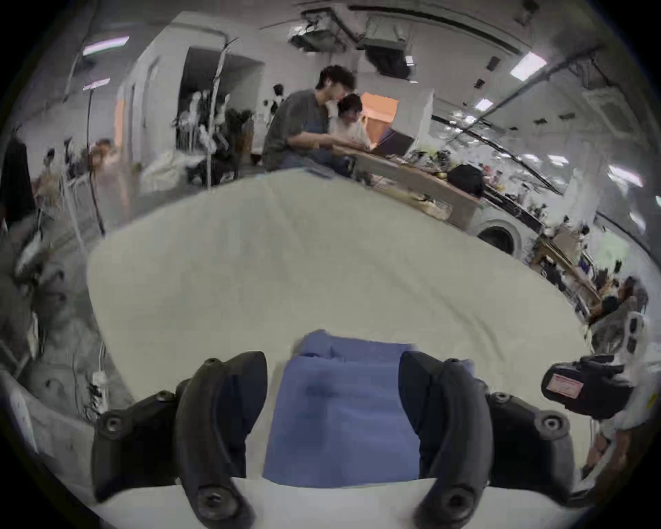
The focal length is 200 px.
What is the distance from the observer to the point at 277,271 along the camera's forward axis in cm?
31.9

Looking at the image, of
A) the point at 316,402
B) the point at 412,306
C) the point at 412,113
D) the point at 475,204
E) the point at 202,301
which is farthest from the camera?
the point at 412,113

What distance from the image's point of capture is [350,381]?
0.172 m

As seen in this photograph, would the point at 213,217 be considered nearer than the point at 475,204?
Yes

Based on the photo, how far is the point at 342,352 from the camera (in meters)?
0.226

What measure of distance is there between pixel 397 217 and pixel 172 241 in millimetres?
676

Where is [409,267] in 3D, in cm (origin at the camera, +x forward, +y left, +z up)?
(41.7, -17.6, -0.6)

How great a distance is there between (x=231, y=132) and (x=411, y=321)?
482.9 cm

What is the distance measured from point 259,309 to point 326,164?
123.6 cm

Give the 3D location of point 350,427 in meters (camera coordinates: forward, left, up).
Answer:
(0.140, -0.018, -0.149)

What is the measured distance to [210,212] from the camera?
0.417 metres

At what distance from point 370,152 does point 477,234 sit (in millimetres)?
912

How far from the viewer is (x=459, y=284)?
41.6 centimetres

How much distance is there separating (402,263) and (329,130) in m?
1.344

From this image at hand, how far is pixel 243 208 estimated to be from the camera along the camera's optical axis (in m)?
0.464

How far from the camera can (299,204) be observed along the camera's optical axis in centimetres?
54.8

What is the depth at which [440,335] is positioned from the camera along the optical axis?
11.03 inches

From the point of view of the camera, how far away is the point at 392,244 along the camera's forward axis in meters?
0.489

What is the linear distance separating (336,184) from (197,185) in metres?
2.217

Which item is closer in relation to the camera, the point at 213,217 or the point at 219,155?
the point at 213,217

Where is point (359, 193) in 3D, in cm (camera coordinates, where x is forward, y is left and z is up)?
(81.2, -12.7, 31.4)

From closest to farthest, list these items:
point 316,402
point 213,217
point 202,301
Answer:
1. point 316,402
2. point 202,301
3. point 213,217
